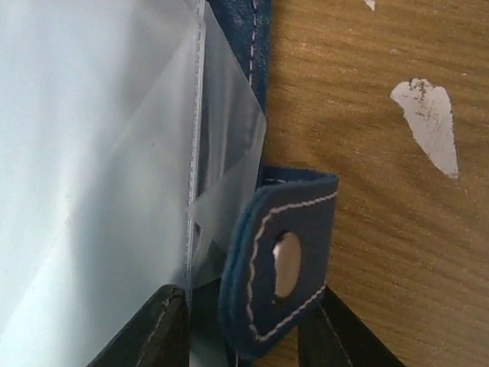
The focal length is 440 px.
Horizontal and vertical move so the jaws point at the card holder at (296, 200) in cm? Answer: right: 0.8 centimetres and up: 3.6 centimetres
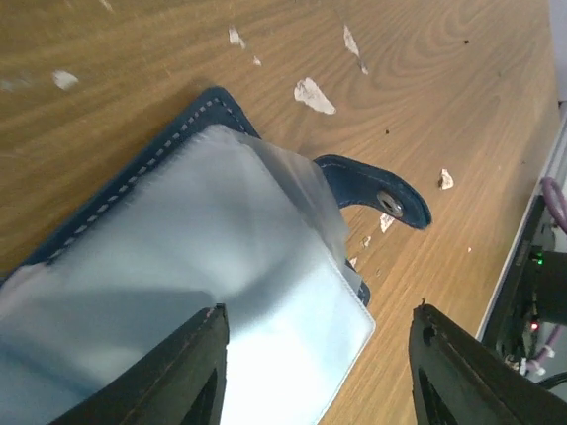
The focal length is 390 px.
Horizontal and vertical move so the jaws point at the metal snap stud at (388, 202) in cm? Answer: right: 2.1 centimetres and up: 2.0 centimetres
